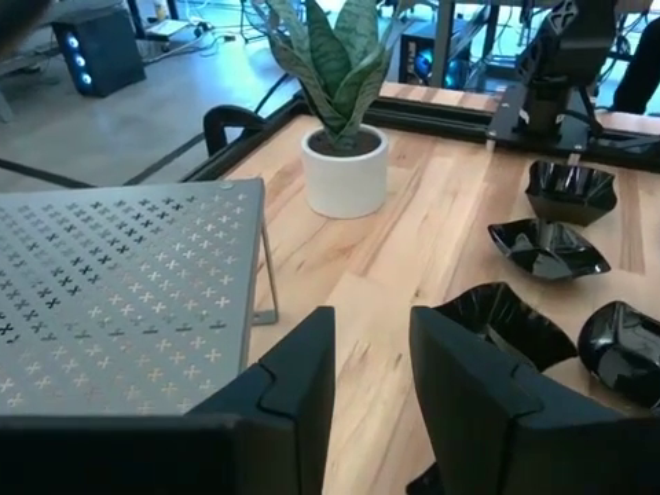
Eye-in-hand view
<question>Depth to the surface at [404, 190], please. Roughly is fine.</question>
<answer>55 centimetres</answer>
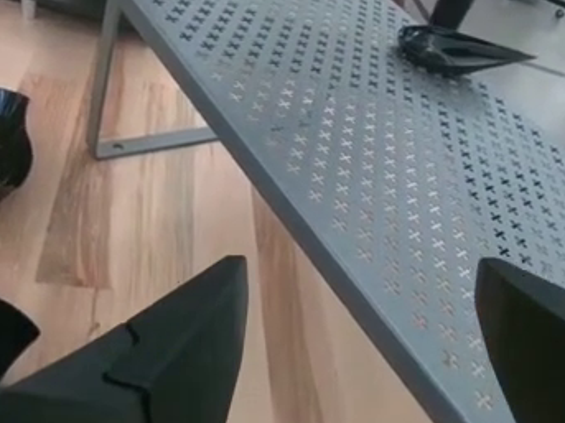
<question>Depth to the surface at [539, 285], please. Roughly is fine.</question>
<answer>9 centimetres</answer>
